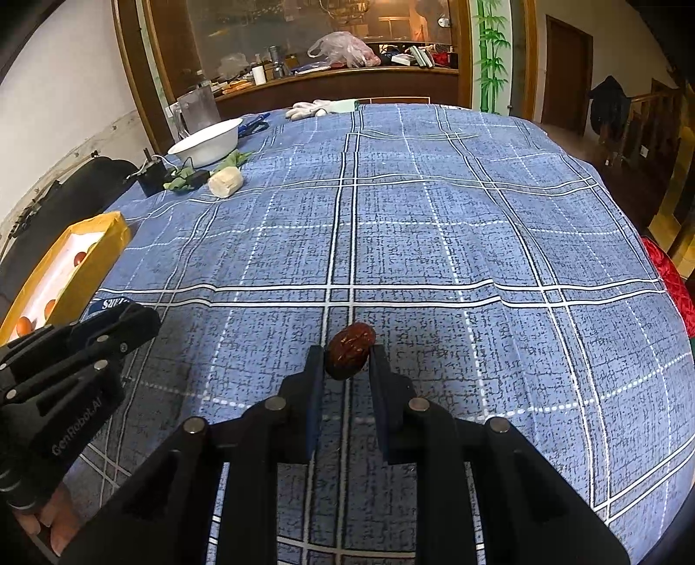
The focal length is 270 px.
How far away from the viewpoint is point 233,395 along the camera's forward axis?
12.5 centimetres

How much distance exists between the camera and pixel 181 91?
0.756 meters

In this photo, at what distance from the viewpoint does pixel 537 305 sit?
13.4cm

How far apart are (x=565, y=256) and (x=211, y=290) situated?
27.1cm

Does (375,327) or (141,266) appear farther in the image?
(141,266)

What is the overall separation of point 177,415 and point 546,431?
194 mm

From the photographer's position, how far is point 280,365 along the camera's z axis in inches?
5.29

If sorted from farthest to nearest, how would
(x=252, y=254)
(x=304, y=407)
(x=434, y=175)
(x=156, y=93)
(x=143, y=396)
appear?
1. (x=156, y=93)
2. (x=434, y=175)
3. (x=252, y=254)
4. (x=143, y=396)
5. (x=304, y=407)

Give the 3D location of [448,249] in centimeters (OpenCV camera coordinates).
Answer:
(7.2, -2.6, 17.5)

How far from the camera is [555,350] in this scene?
4.45 inches

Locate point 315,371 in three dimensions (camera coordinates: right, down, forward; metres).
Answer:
(-0.010, 0.030, 0.093)

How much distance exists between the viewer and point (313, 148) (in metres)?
0.322

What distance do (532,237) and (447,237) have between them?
0.075 metres

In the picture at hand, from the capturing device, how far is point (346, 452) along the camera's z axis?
10.1 centimetres

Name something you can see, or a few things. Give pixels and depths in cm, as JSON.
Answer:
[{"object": "wrinkled red-brown date", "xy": [350, 350], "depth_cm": 10.6}]

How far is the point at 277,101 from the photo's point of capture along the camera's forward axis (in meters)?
0.702

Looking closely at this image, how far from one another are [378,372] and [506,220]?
6.91 inches

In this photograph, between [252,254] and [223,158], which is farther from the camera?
[223,158]
